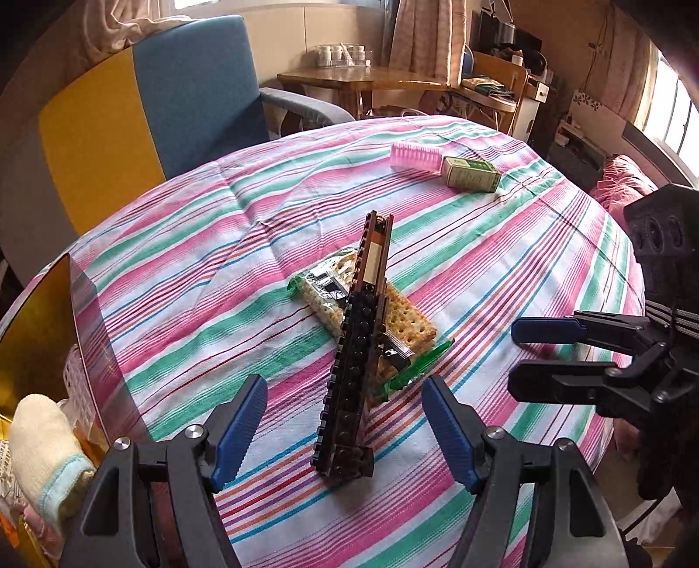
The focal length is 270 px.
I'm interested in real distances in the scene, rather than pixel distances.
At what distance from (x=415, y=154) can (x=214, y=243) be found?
0.812ft

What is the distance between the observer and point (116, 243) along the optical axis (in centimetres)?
22.7

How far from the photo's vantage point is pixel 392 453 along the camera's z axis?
0.129 metres

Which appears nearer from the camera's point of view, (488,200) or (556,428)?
(556,428)

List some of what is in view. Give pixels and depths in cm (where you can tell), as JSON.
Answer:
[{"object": "pale rolled cloth", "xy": [43, 458]}, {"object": "pink ribbed bottle", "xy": [415, 158], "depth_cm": 28.3}, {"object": "gold-lined maroon box", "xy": [39, 332]}]

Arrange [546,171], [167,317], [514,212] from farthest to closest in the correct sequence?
[546,171] → [514,212] → [167,317]

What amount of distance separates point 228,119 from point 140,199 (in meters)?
0.573

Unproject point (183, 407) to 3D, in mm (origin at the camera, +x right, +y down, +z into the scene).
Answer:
(-103, 66, 141)

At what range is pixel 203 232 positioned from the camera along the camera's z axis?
9.18 inches

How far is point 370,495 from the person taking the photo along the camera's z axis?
0.116m

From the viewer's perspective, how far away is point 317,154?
31.7 cm

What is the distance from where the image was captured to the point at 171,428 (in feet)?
0.432

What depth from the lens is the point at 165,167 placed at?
0.625m

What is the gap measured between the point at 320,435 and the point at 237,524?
77 mm

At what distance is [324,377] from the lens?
0.157 metres

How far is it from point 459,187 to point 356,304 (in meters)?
0.241

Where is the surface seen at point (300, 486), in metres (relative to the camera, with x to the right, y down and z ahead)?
(-0.023, 0.096, 0.118)

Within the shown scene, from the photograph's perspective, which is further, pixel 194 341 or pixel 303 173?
pixel 303 173
